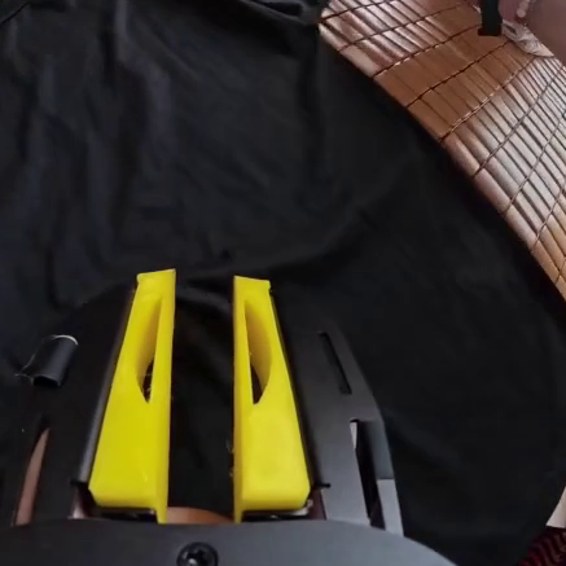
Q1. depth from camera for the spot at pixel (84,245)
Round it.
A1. About 18 cm from the camera.

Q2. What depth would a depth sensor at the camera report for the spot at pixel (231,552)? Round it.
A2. Roughly 5 cm.

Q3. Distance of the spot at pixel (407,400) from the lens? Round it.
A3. 20 cm from the camera.

